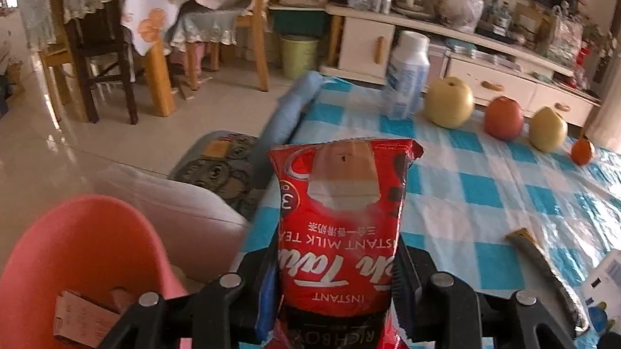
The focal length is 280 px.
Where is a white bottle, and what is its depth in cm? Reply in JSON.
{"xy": [406, 76], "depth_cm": 38.4}
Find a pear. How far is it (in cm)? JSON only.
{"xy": [448, 97], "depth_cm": 39.9}
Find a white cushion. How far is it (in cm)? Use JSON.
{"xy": [180, 205], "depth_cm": 24.9}
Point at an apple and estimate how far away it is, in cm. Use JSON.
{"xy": [504, 117], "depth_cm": 39.9}
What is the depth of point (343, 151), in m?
0.104
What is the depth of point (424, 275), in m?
0.082
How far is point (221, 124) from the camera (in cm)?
116.1
